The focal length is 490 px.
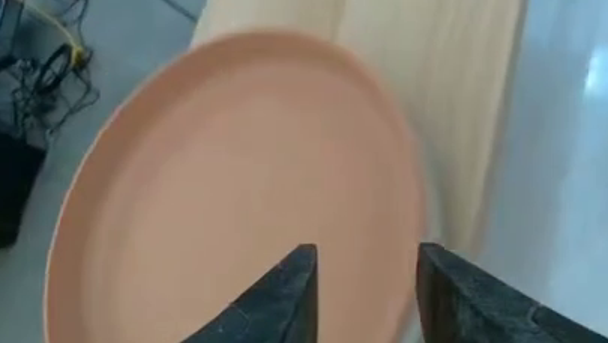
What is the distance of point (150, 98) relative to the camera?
238 mm

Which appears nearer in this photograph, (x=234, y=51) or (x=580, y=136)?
(x=234, y=51)

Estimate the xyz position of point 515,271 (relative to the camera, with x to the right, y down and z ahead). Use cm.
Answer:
(13.5, 6.3, 30.0)

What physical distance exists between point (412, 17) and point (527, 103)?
0.505 feet

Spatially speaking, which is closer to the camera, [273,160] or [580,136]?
[273,160]

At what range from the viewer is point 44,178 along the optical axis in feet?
7.23

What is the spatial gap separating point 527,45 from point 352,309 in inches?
10.17

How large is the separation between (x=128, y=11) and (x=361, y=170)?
2.34 metres

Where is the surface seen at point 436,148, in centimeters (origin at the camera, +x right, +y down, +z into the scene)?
(5.4, -0.9, 19.5)

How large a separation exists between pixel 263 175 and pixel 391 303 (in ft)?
0.27

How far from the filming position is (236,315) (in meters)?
0.07

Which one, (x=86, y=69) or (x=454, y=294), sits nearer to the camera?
(x=454, y=294)

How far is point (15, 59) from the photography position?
2.47 metres

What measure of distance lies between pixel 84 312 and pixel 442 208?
0.17 m

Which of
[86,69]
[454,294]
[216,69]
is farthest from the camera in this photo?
[86,69]

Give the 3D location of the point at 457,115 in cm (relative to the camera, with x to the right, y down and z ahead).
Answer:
(6.2, -2.3, 19.4)

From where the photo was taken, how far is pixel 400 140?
0.579 ft

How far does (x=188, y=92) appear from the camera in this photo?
23.8cm

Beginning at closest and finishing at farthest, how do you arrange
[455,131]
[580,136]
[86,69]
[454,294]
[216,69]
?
[454,294], [455,131], [216,69], [580,136], [86,69]

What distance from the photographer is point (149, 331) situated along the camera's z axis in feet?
0.74

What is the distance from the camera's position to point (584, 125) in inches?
12.03

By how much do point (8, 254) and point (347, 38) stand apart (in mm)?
2375

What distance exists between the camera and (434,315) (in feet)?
0.30
